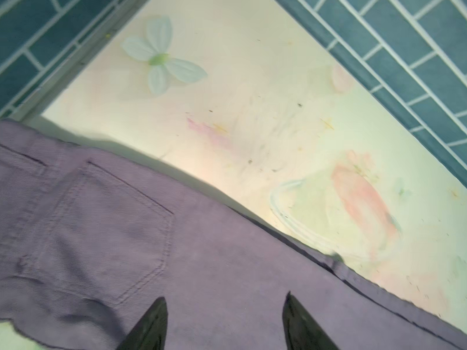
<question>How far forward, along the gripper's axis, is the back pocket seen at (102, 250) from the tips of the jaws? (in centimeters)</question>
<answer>roughly 11.2 cm</answer>
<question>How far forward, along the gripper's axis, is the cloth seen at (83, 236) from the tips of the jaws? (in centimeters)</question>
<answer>roughly 11.6 cm</answer>
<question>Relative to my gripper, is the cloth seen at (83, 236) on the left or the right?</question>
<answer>left</answer>
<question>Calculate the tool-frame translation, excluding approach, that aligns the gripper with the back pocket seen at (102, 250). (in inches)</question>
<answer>5.9 in left / 3.4 in down</answer>
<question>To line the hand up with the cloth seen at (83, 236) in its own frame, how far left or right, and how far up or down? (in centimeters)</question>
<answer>16.9 cm left / 6.8 cm down</answer>
